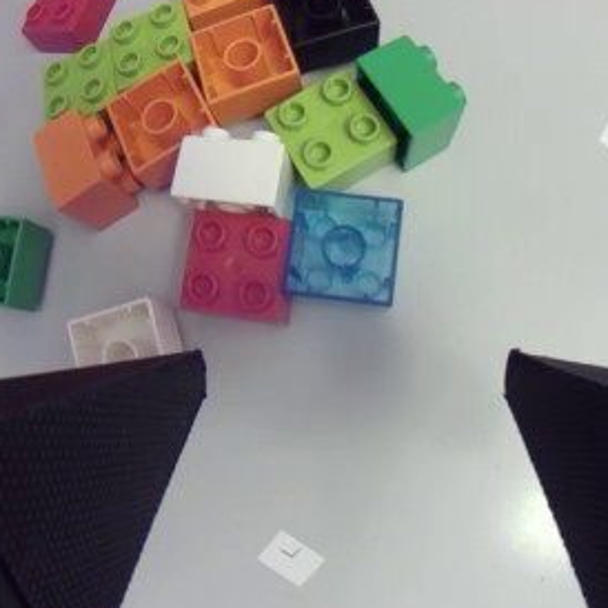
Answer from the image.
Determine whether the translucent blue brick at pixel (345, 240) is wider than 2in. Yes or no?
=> No.
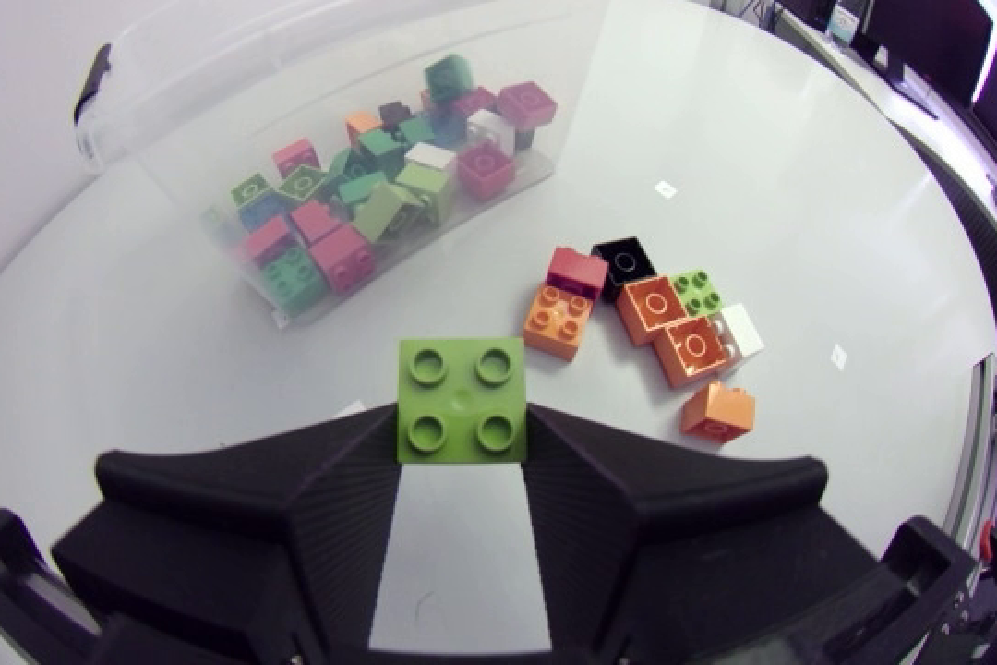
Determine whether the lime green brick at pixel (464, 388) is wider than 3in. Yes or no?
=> No.
